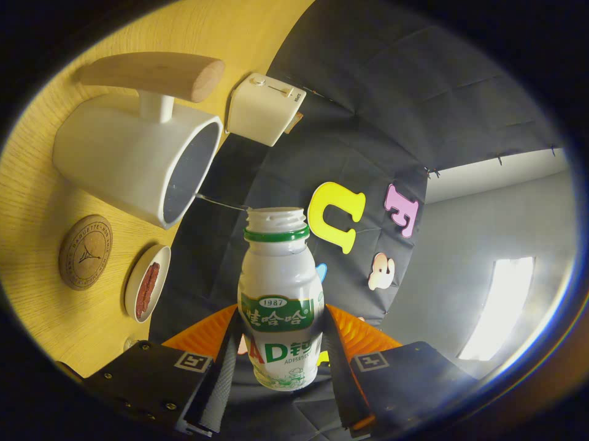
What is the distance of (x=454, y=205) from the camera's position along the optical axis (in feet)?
6.723

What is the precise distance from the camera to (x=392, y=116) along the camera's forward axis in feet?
3.520

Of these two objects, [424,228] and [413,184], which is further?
[424,228]

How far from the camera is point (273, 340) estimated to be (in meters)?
0.102

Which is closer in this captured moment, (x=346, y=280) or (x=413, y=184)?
(x=346, y=280)

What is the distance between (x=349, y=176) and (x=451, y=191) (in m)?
1.984

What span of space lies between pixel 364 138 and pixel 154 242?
128.1 cm

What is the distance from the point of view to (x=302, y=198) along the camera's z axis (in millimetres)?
901

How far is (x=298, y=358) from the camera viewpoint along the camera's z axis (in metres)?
0.107

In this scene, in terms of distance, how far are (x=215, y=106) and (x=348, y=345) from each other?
1.633 feet

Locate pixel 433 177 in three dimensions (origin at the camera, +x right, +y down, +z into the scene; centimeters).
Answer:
(156.8, -57.4, 183.0)

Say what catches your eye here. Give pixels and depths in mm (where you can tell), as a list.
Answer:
- small white box (262, 108): 410 mm
- table (35, 203)
- small dish (148, 291): 303 mm
- cup (133, 158): 61 mm
- round coaster (86, 251)
- bottle (279, 306): 99 mm

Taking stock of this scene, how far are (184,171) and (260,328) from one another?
124mm

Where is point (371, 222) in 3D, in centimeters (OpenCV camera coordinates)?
(43.6, 0.7, 108.2)

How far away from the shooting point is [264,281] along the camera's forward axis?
0.334 ft

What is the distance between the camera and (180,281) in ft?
2.151

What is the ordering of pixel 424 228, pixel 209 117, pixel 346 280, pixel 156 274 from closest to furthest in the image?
pixel 209 117 < pixel 156 274 < pixel 346 280 < pixel 424 228

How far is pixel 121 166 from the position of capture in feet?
0.198
